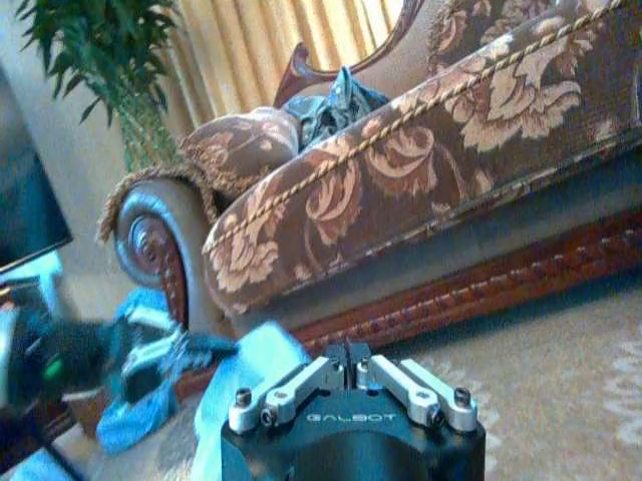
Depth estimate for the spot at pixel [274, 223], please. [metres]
about 0.752 m
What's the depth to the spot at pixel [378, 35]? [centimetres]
about 192.8 cm
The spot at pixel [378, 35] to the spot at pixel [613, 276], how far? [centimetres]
about 157.6 cm
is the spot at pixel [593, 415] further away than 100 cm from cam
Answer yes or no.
no
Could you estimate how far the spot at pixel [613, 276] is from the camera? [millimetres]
about 752 mm
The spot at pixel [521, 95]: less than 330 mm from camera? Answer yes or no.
no
